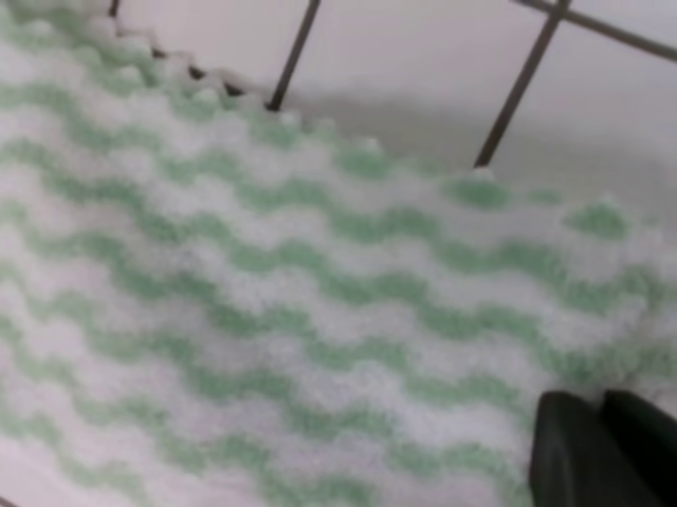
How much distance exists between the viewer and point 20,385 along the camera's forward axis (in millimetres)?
154

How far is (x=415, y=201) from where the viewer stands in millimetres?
143

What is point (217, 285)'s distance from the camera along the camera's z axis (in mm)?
148

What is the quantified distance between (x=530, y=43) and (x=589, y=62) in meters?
0.013

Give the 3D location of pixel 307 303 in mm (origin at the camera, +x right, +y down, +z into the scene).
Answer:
(-4, 7, 146)

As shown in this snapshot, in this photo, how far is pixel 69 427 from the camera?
0.148m

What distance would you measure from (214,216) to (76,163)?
0.035 m

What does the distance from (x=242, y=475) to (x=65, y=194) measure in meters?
0.077

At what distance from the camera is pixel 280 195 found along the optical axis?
0.150m

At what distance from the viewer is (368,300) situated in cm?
14.3

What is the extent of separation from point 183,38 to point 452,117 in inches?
2.71

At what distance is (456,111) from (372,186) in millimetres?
24

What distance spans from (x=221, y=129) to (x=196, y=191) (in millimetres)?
16

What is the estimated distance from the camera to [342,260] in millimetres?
145

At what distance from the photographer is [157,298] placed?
146 mm

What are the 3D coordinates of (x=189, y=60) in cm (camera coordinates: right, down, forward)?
(-3.3, -5.2, 15.8)

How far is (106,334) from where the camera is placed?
146 mm

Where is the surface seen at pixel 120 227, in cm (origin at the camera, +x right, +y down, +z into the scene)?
(-4.8, -1.0, 15.1)
